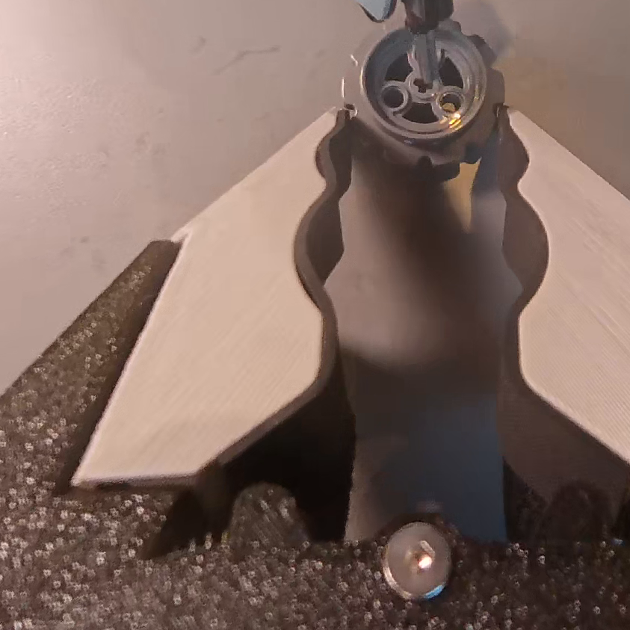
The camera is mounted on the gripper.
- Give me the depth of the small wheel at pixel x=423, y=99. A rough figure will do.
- 13 centimetres.
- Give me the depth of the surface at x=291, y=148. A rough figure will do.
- 12 centimetres.
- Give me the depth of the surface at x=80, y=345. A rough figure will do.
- 9 centimetres.
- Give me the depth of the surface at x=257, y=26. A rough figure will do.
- 15 centimetres.
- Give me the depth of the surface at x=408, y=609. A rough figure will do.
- 6 centimetres.
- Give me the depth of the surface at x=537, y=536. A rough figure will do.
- 14 centimetres.
